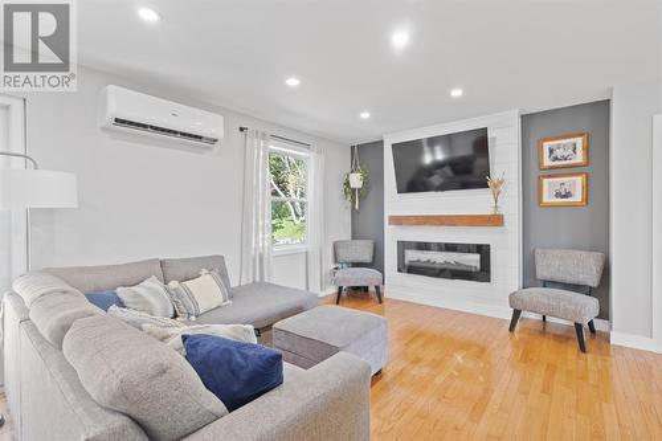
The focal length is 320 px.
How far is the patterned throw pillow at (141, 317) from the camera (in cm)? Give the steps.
Opposite edges: (107, 310), (181, 327)
True size: about 34.3 cm
Size in the image = sqrt((181 - 107)^2 + (327 - 310)^2) = 76 px
Distance = focal length * true size / size in the image = 320 * 34.3 / 76 = 144.4 cm
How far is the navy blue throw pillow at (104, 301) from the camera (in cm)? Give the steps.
Opposite edges: (85, 293), (123, 306)
True size: about 27.5 cm
Size in the image = sqrt((123 - 85)^2 + (306 - 293)^2) = 40 px
Distance = focal length * true size / size in the image = 320 * 27.5 / 40 = 220.0 cm
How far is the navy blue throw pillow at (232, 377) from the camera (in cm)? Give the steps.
Opposite edges: (185, 357), (282, 357)
True size: about 32.2 cm
Size in the image = 282 - 185 = 97 px
Distance = focal length * true size / size in the image = 320 * 32.2 / 97 = 106.2 cm
